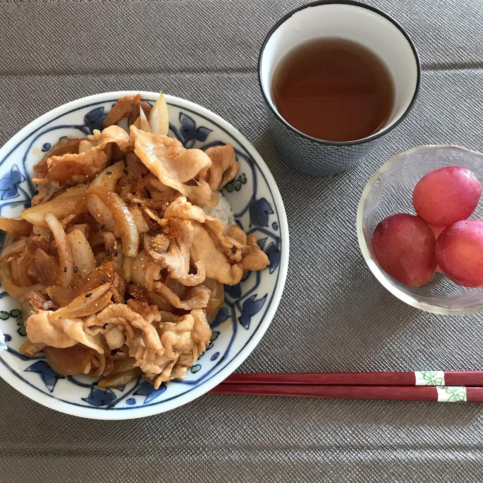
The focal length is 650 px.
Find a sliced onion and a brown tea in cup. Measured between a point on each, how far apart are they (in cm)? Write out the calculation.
Sliced onion: at (62, 250), depth ≈ 31.8 cm
Brown tea in cup: at (334, 89), depth ≈ 34.8 cm
Gap in the image plane ≈ 16.1 cm
Depth gap = 34.8 − 31.8 = 3.0 cm
Total distance = √(gap in the image plane² + depth gap²) = √(16.1² + 3.0²) = 16.4 cm
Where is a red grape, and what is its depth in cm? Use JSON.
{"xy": [405, 249], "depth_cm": 33.7}
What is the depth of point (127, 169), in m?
0.335
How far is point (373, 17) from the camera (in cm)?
32.8
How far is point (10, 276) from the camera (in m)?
0.330
